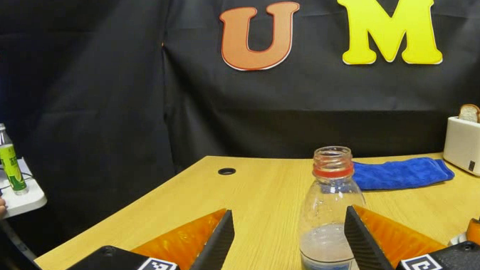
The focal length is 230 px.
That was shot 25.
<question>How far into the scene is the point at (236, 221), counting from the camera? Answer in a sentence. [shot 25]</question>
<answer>Along the camera's viewing axis, the point at (236, 221) is 379mm out.</answer>
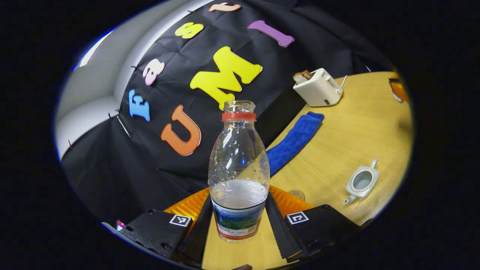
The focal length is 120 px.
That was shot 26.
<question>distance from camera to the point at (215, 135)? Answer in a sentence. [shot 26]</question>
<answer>Looking through the camera, the point at (215, 135) is about 643mm away.</answer>
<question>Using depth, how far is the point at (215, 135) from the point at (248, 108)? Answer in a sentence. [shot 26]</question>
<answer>The distance of the point at (215, 135) from the point at (248, 108) is about 561mm.</answer>
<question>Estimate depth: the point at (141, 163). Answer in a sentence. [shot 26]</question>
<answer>The camera sees the point at (141, 163) at a depth of 651mm.</answer>
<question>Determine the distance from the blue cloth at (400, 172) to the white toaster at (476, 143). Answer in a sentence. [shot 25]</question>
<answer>The white toaster at (476, 143) lies at a distance from the blue cloth at (400, 172) of about 239mm.</answer>
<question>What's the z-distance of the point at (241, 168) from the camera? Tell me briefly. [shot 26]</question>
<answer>The point at (241, 168) lies at roughly 94mm from the camera.</answer>
